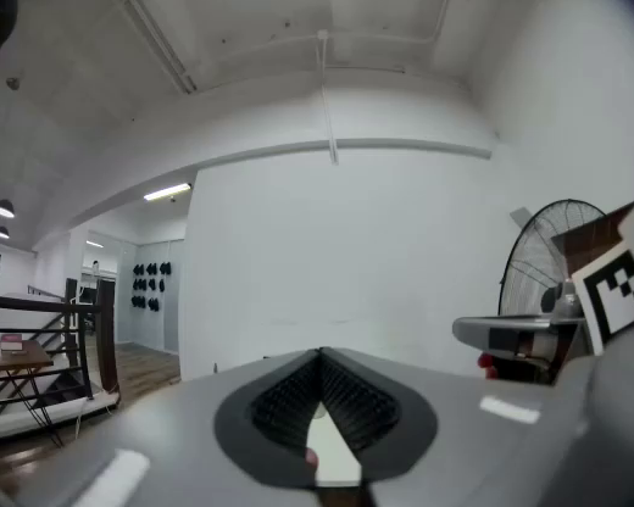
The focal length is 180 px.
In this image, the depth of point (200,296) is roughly 93.7cm.
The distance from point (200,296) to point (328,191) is 95.5cm.
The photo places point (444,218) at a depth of 93.5cm.
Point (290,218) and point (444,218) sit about 87.7cm from each other.
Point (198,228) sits 104.0cm from the camera.
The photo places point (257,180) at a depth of 107.6cm.
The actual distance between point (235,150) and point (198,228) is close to 57.9cm.
